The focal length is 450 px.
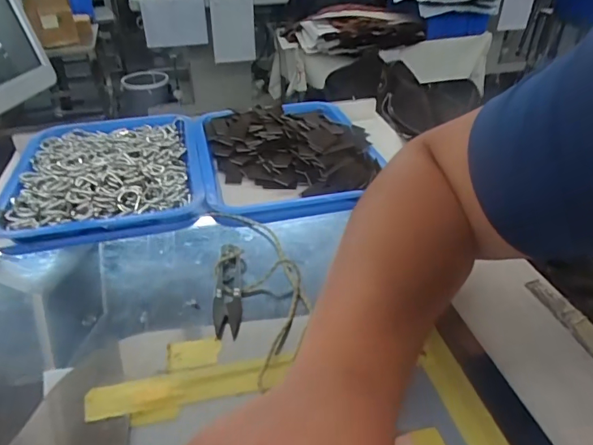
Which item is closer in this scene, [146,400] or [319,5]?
[146,400]

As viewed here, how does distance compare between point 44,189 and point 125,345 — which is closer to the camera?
point 125,345

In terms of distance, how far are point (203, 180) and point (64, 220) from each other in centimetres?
15.9

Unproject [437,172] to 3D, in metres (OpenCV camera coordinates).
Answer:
(0.114, -0.040, 0.369)

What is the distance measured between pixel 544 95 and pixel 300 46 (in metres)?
1.816

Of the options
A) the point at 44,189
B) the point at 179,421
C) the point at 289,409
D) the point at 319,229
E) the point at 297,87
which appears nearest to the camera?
the point at 289,409

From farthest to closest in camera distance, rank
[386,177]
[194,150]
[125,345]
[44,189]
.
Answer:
1. [194,150]
2. [44,189]
3. [386,177]
4. [125,345]

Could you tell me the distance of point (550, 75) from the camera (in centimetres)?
29.1

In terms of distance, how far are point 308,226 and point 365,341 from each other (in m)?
0.216

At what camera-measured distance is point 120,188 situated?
0.527 meters

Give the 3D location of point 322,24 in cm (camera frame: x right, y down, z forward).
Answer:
(11.5, -86.9, 199.4)

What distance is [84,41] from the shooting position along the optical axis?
198.5cm

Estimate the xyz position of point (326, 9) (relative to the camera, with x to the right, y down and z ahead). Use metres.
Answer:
(0.139, -0.986, 2.099)

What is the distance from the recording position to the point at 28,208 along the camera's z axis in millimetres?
486

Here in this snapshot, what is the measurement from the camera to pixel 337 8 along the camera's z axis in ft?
6.941

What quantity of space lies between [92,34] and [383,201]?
211.8 centimetres

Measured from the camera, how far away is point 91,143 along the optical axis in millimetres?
612

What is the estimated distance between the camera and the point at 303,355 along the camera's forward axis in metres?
0.257

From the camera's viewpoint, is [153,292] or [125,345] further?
[153,292]

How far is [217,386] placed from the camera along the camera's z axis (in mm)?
313

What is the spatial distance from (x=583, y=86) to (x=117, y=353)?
351mm

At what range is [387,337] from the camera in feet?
0.880

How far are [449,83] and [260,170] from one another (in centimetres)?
189.8
